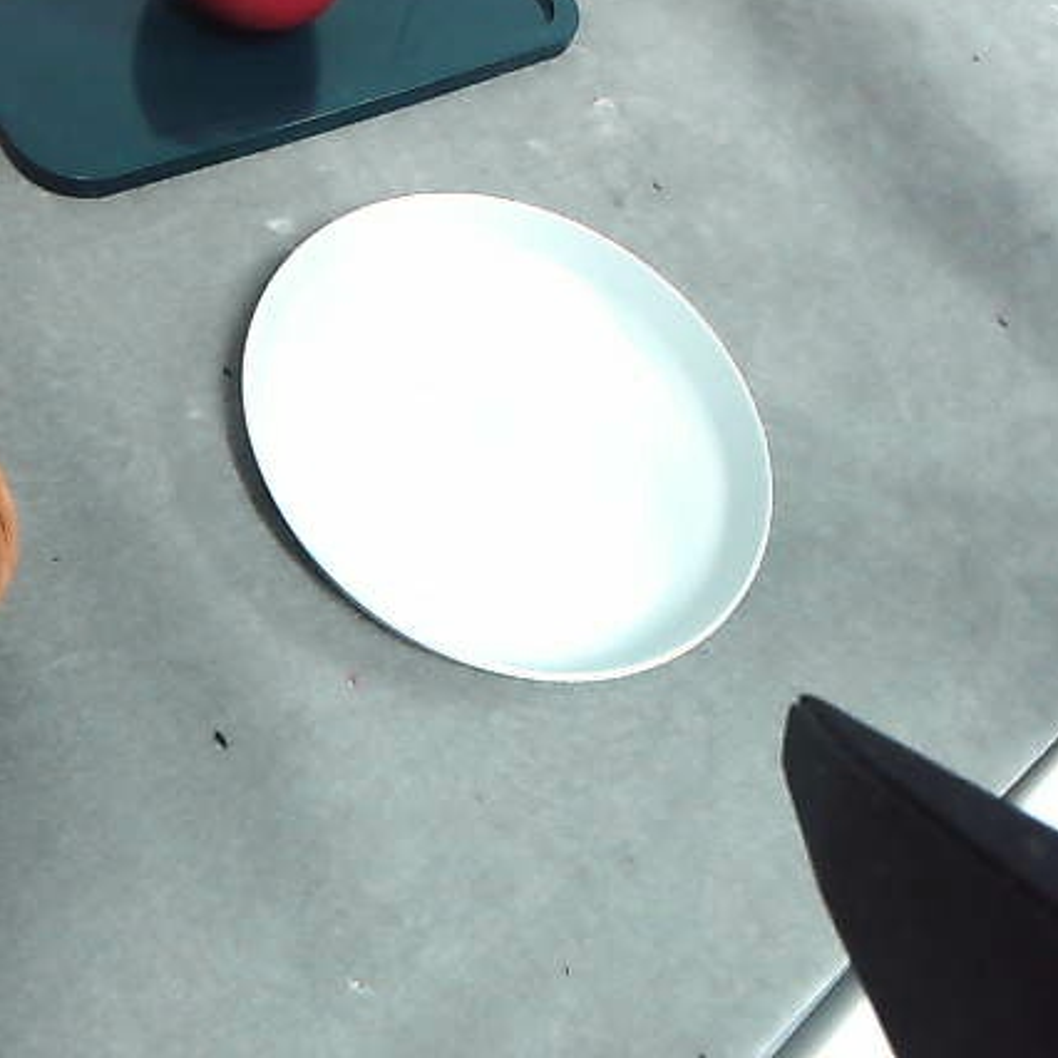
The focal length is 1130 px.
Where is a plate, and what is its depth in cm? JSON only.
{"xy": [507, 438], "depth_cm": 38.8}
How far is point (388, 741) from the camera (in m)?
0.329
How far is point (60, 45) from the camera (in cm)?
41.9
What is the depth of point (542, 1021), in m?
0.303
